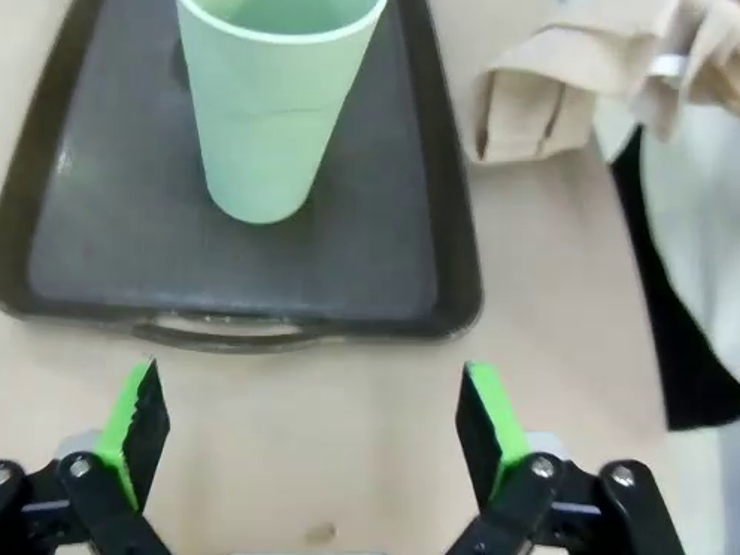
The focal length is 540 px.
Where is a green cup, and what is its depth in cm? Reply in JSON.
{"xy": [279, 60], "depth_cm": 19.1}
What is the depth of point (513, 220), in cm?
34.5
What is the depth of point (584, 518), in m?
0.083
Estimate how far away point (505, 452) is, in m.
0.095
